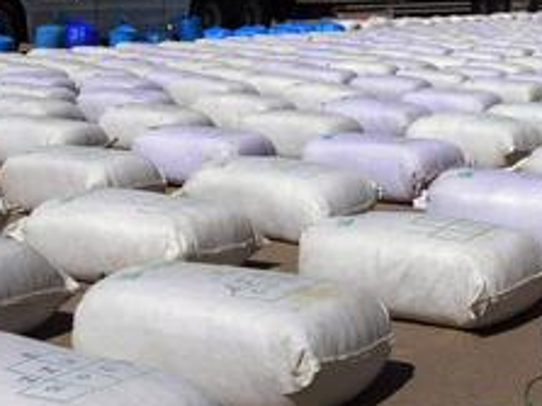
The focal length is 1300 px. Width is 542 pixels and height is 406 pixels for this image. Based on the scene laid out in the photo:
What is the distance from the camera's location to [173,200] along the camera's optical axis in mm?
5260

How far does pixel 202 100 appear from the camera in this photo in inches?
365

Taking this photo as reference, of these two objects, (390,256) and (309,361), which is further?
(390,256)

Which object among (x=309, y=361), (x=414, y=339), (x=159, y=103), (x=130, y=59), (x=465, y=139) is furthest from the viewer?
(x=130, y=59)

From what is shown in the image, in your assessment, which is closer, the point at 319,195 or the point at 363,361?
the point at 363,361

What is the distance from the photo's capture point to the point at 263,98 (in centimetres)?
947

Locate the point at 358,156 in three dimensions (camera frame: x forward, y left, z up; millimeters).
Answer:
(6808, -459, 242)

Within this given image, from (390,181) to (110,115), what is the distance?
96.3 inches

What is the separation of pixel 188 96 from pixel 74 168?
3.73 m

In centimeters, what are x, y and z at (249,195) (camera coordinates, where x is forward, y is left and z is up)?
(597, 10, 3)

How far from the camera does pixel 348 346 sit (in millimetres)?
3726

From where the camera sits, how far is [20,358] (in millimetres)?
3195

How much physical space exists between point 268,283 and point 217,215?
1.24 m

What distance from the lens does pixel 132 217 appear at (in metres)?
5.06

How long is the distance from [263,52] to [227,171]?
7941 millimetres

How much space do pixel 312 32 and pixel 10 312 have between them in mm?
14733

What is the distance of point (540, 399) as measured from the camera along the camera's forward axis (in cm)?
396

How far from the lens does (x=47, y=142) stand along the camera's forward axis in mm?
7586

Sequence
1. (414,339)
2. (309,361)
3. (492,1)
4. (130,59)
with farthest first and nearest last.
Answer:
(492,1)
(130,59)
(414,339)
(309,361)

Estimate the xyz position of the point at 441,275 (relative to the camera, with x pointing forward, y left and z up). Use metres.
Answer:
(4.52, -0.59, -0.25)

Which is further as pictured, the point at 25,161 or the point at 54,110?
the point at 54,110

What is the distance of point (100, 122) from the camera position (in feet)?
28.2

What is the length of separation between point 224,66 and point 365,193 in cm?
624
